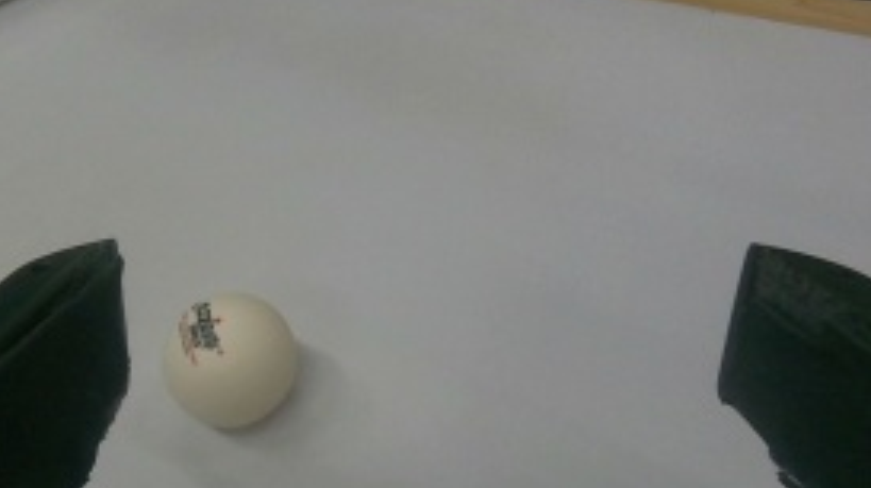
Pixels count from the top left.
gripper aperture needed for the ping-pong ball, in cm? Leave out the unit.
Answer: 3.7
I want to know how far the ping-pong ball is from the camera. In cm, please. Leave out the unit.
Answer: 19.2
